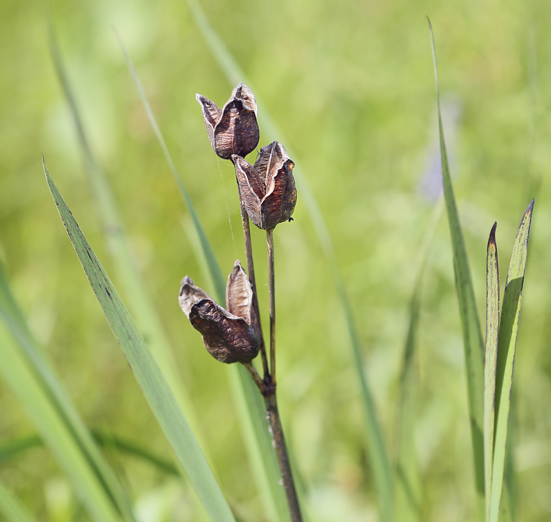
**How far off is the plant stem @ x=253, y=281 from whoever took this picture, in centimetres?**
Somewhere near 27.6 centimetres.

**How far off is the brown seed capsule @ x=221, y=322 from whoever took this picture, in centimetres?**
Somewhere near 26.1 centimetres.

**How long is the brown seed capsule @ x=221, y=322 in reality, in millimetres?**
About 38 millimetres, I think.

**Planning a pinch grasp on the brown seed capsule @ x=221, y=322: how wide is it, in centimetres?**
2.1 centimetres wide.

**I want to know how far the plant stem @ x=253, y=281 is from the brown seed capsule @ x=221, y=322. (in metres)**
About 0.023 metres apart.

